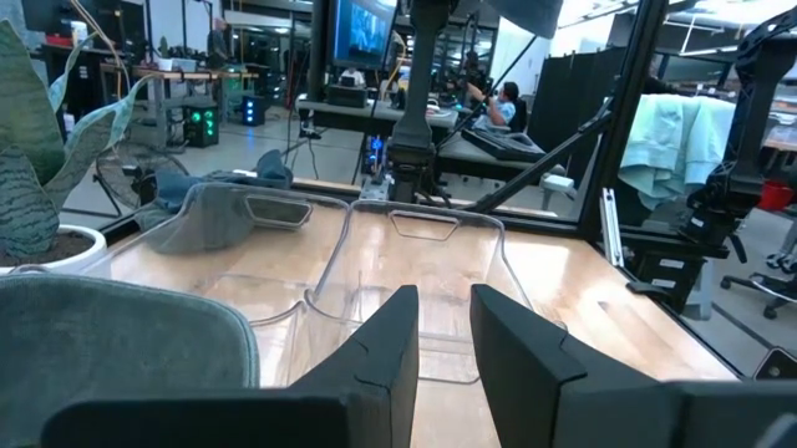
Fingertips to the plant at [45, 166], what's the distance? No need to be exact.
roughly 34 centimeters

